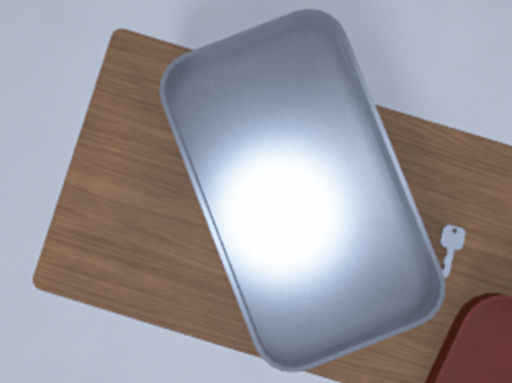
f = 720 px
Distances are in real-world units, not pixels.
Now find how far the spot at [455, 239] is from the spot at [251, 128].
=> 0.190m.
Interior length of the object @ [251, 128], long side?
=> 0.256m.
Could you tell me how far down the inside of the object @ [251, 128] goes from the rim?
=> 0.030m.
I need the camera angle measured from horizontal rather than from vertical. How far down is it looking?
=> 87 degrees.
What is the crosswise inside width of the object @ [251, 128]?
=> 0.148m.
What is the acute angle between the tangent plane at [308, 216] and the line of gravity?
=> 90 degrees.
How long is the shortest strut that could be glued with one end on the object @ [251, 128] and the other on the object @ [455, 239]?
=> 0.006m.
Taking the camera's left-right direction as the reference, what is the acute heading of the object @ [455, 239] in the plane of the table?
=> 77 degrees.
